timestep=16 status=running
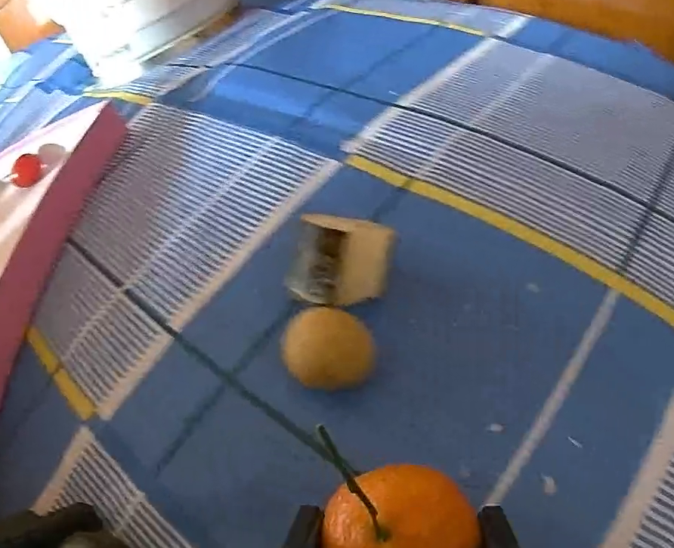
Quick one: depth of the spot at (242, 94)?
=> About 275 millimetres
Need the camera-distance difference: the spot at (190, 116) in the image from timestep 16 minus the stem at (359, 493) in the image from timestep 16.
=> About 177 millimetres
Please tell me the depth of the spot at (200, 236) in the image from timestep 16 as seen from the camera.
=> About 206 millimetres
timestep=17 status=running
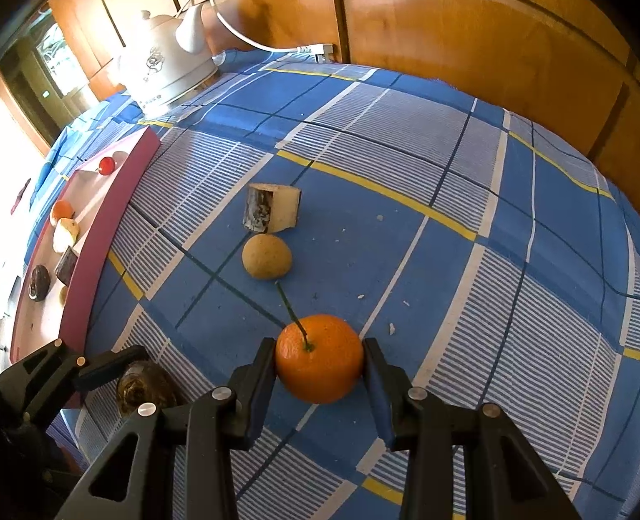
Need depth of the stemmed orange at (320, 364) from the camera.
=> About 94 millimetres
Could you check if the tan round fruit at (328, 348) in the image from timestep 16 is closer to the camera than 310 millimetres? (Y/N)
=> Y
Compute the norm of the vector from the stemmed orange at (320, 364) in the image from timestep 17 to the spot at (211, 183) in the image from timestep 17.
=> About 171 millimetres
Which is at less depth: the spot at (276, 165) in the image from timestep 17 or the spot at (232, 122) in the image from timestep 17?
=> The spot at (276, 165) in the image from timestep 17
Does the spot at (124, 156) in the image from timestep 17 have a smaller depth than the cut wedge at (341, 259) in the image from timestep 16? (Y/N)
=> N
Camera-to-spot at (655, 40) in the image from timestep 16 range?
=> About 258 millimetres
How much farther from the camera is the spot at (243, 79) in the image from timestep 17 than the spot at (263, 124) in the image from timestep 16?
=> 54 millimetres
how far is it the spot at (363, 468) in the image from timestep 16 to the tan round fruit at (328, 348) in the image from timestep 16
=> About 38 millimetres
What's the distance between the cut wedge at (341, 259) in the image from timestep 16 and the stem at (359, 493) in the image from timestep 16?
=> About 71 millimetres
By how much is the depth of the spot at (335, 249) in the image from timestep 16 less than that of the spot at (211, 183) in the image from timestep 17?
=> 51 millimetres
